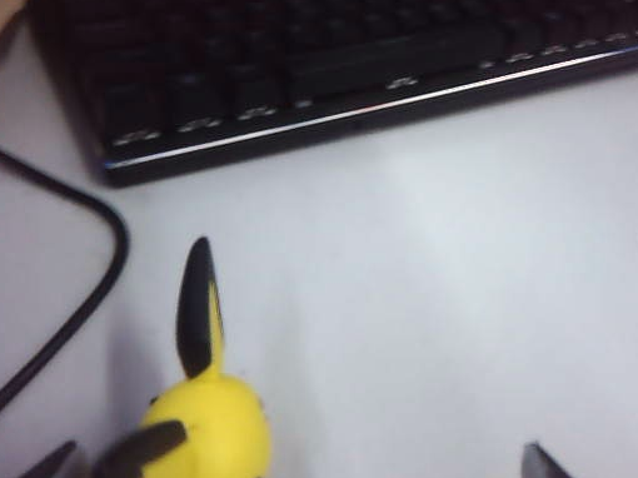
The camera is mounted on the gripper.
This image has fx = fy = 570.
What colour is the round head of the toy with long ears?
The toy's head is yellow.
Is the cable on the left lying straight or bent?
The cable is bent in a curve.
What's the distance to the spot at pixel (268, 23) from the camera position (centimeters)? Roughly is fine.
24 cm
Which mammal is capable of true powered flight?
The bat
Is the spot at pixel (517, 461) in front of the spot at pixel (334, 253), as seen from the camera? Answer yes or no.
Yes
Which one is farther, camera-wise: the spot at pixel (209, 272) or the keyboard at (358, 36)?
The keyboard at (358, 36)
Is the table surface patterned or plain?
The table surface is plain.
